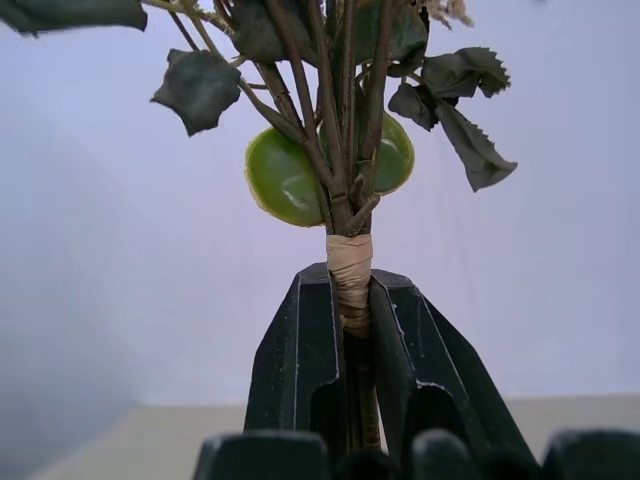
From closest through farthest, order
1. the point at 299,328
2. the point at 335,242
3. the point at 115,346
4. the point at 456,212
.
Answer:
the point at 299,328
the point at 335,242
the point at 456,212
the point at 115,346

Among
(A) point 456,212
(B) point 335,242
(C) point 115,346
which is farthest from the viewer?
(C) point 115,346

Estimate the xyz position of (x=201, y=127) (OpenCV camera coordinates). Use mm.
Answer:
(-28, -27, 96)

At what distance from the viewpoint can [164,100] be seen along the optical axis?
0.304 ft

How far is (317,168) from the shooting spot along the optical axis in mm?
88

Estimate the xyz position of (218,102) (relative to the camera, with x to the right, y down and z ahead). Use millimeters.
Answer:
(-24, -33, 96)

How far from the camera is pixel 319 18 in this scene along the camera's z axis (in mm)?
81

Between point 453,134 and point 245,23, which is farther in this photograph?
point 453,134

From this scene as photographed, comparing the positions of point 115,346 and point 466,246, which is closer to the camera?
point 466,246

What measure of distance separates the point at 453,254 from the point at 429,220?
64mm

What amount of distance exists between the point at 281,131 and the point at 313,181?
1.4 cm

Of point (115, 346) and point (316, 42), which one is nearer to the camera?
point (316, 42)

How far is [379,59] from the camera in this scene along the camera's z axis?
8.9 centimetres

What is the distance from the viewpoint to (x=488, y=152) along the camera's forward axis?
0.343 feet

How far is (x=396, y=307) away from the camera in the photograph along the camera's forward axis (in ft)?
0.246

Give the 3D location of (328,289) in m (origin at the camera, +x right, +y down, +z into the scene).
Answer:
(0.003, 0.010, 0.079)

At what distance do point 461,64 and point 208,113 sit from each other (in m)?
0.070

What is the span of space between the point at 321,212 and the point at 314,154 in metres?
0.014

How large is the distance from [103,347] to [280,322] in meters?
0.962

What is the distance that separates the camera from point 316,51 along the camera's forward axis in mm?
86

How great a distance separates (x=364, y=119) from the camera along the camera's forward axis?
0.296ft

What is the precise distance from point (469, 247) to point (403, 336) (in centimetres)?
57.7

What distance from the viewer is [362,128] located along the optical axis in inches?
3.55
